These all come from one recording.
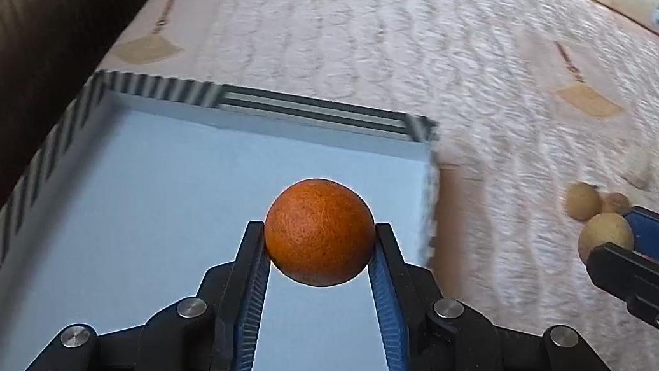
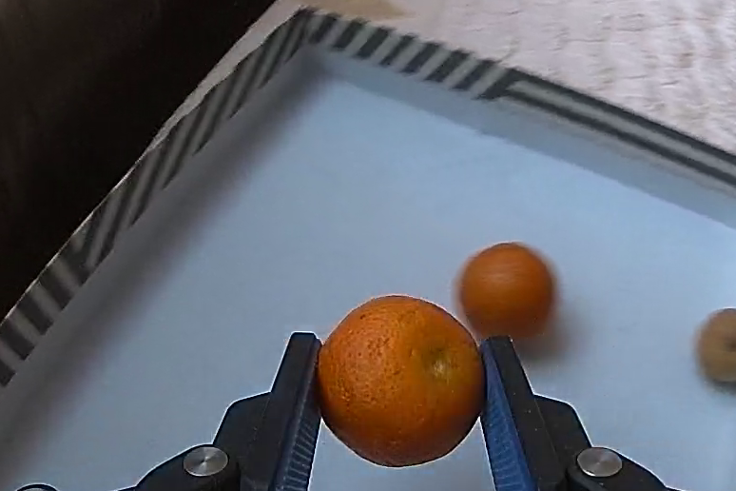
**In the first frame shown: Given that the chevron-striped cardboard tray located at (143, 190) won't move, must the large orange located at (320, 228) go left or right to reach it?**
left

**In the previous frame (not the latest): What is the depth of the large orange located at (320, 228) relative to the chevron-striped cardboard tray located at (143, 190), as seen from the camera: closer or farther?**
closer

